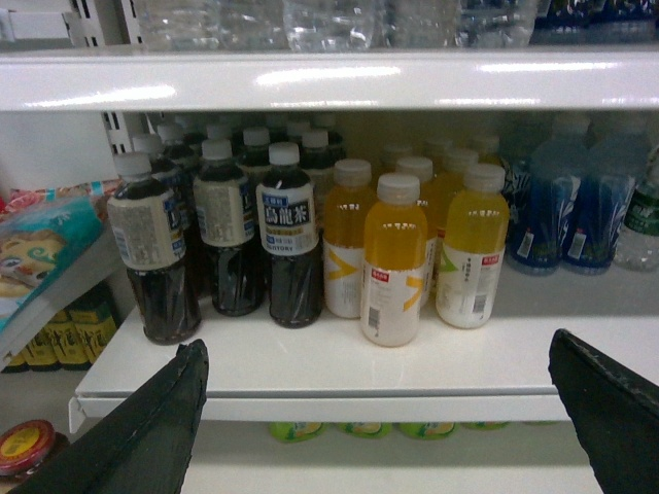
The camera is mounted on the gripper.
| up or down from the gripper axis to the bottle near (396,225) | Down |
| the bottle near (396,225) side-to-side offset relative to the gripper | Right: 4.4 centimeters |
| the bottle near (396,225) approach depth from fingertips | 28.0 centimeters |
